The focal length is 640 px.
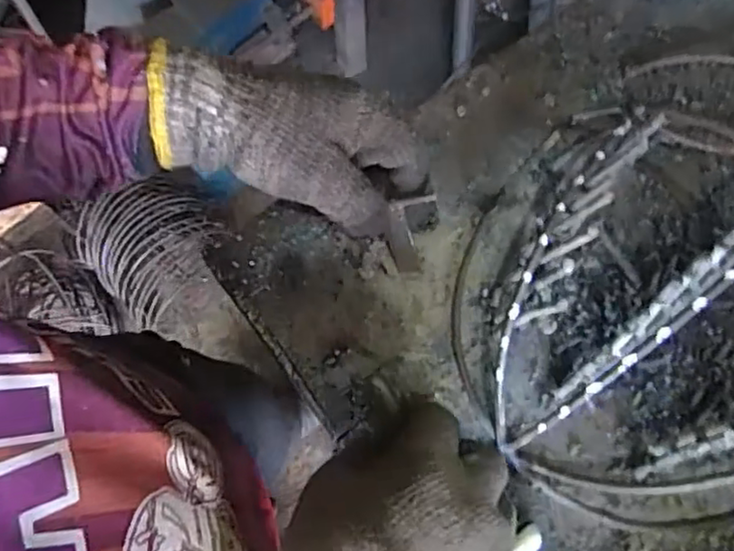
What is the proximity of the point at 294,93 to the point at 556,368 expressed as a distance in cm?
22.0

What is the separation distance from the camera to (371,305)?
39.2 centimetres

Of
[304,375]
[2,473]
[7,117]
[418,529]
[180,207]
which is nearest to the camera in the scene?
[2,473]

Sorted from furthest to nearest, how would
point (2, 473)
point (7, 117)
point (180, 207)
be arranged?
point (180, 207) → point (7, 117) → point (2, 473)

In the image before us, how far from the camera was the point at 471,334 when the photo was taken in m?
0.388

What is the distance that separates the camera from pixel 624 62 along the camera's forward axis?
0.444 meters

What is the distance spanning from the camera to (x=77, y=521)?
229 millimetres

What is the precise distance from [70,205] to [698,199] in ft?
4.113

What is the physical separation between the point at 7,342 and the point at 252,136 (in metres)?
0.150

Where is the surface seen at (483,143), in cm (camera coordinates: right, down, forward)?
(7.9, -9.0, 42.8)

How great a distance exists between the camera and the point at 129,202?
123.0 cm

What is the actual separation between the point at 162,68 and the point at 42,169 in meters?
0.081

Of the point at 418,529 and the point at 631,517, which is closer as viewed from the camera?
the point at 418,529

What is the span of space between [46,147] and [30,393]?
0.144 meters

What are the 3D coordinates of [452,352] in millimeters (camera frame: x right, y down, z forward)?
(51, 46, 383)

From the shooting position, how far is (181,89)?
1.042 feet

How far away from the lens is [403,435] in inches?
12.22

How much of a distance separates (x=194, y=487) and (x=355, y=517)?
7.0 cm

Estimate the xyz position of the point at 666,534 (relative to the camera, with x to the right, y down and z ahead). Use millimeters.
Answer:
(165, 142, 356)

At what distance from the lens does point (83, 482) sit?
0.237 meters

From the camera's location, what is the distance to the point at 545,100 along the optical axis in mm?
436

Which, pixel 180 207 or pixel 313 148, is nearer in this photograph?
pixel 313 148

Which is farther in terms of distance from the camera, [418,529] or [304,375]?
[304,375]
